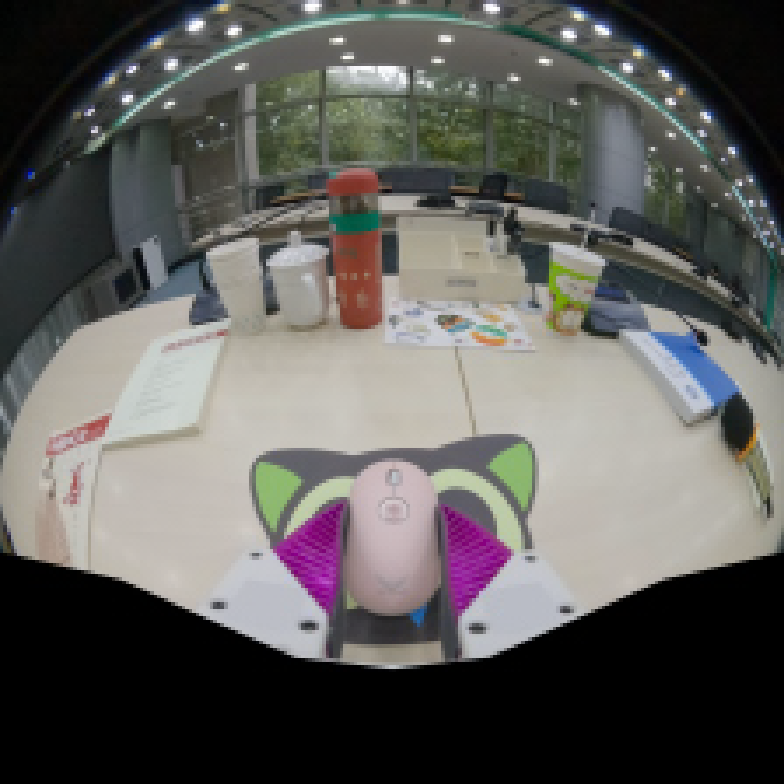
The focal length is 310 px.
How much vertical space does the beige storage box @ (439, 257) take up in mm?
110
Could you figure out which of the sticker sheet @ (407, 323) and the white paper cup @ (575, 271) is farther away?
sticker sheet
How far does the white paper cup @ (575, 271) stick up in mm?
134
